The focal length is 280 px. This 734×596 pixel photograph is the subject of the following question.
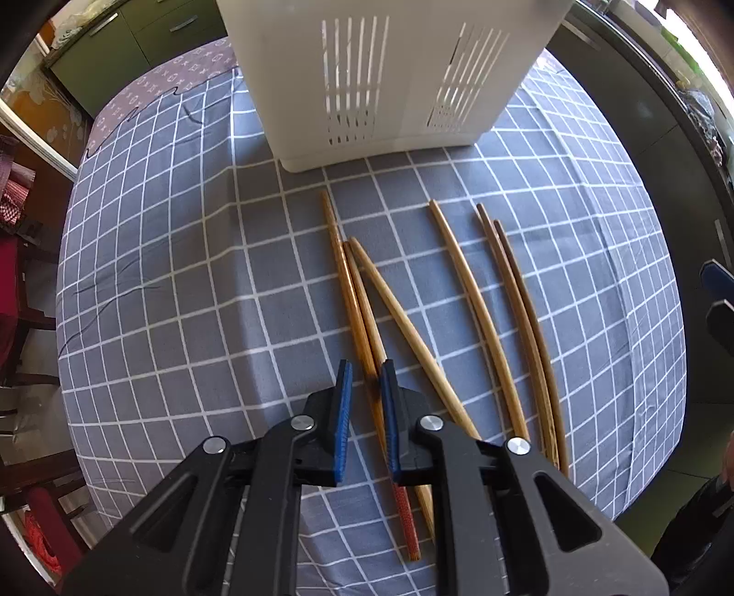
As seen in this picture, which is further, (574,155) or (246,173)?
(574,155)

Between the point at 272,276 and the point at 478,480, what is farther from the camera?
the point at 272,276

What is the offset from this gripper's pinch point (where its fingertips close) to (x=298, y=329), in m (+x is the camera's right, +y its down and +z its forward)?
(-0.032, -0.021, 0.006)

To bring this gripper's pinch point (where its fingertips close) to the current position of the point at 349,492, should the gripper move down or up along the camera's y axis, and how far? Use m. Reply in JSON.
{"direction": "down", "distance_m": 0.066}

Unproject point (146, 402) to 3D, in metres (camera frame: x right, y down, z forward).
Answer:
(-0.132, 0.062, 0.124)

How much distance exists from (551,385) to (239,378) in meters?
0.17

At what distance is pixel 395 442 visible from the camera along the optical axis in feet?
0.24

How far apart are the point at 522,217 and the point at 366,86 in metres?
0.12

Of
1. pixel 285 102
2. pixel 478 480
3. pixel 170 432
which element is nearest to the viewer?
pixel 478 480

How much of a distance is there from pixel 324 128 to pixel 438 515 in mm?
153

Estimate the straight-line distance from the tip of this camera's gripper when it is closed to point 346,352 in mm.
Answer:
14

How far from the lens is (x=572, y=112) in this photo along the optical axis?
18.2cm

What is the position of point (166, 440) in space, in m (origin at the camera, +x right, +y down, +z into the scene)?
(-0.118, 0.083, 0.121)

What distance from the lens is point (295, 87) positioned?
0.280ft

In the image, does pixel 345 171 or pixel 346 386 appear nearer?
pixel 346 386

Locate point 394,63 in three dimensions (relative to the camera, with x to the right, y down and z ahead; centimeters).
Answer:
(1.2, -9.4, 8.3)

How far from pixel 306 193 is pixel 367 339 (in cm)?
8.6

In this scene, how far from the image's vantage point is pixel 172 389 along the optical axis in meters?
0.13

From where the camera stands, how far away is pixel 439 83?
0.317 ft

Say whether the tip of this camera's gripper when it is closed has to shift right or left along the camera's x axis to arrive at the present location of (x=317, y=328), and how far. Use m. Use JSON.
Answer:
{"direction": "left", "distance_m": 0.023}

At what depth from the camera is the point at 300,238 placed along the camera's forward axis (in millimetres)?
143

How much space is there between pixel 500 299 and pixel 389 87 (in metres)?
0.12

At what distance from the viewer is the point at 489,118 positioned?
0.425 feet

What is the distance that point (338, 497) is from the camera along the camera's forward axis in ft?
0.40

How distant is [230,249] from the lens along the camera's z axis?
0.14 m

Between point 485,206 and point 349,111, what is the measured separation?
0.314 ft

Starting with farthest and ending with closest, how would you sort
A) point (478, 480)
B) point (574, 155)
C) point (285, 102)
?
point (574, 155) → point (285, 102) → point (478, 480)
